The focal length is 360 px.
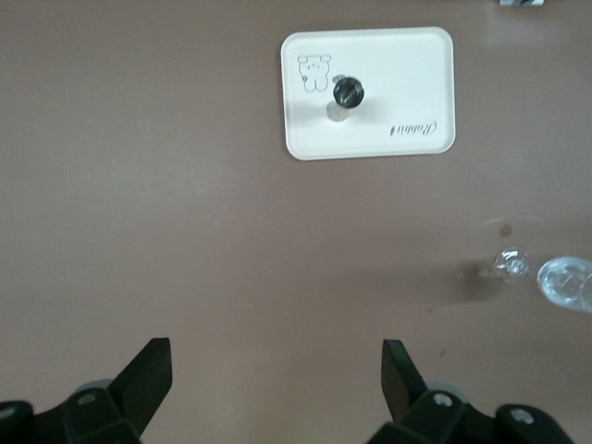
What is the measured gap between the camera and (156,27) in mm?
622

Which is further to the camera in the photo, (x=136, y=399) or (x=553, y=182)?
(x=553, y=182)

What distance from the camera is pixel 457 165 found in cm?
66.3

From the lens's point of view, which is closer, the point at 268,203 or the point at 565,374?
the point at 268,203

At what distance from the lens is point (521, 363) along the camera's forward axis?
0.701 metres

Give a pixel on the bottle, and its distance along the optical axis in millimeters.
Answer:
(347, 90), 528 millimeters

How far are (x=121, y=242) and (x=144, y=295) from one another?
10.5cm

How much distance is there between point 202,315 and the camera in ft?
2.186

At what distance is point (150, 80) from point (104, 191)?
215 millimetres

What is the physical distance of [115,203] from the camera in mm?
644

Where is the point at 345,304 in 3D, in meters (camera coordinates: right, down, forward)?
(0.088, 0.148, 0.676)

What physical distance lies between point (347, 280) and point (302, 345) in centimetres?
15.0

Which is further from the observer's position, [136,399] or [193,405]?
[193,405]

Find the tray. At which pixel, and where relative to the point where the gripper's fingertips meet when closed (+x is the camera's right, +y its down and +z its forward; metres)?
[408, 66], offset (0.207, -0.350, 0.478)

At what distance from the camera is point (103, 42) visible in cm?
62.1

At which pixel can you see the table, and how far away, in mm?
(278,361), 680 mm

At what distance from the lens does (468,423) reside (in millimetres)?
100

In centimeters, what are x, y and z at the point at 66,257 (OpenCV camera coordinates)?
(-42.4, 5.8, 64.8)

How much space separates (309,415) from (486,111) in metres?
0.665

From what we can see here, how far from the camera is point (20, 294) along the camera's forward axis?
0.650 m
